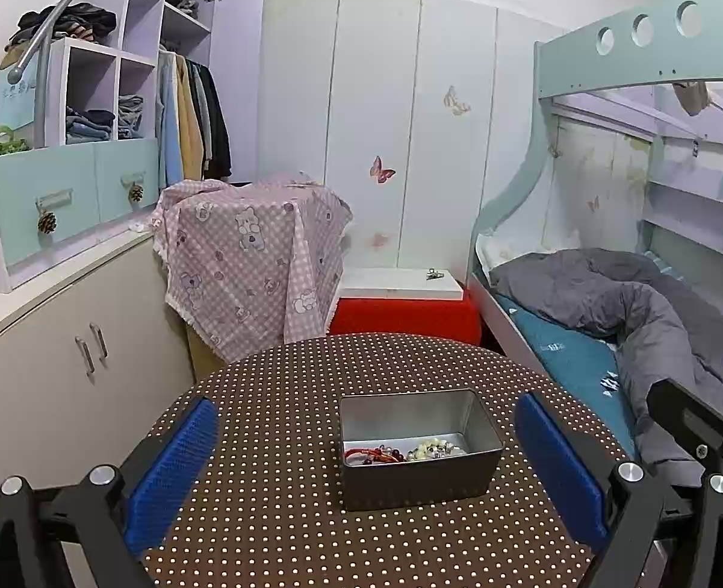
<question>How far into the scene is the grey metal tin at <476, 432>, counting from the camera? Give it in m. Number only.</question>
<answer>0.4</answer>
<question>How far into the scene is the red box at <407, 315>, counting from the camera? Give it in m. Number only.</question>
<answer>1.6</answer>
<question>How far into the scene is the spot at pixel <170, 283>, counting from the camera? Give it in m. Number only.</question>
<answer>1.1</answer>
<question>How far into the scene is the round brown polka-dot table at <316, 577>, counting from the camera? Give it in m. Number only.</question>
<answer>0.2</answer>
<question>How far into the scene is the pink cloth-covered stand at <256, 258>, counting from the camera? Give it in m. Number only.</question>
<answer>1.1</answer>
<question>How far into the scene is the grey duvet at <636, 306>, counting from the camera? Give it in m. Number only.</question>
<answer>1.0</answer>
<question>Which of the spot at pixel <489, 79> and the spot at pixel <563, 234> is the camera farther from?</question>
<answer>spot at pixel <563, 234></answer>
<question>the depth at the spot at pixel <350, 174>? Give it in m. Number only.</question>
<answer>1.7</answer>
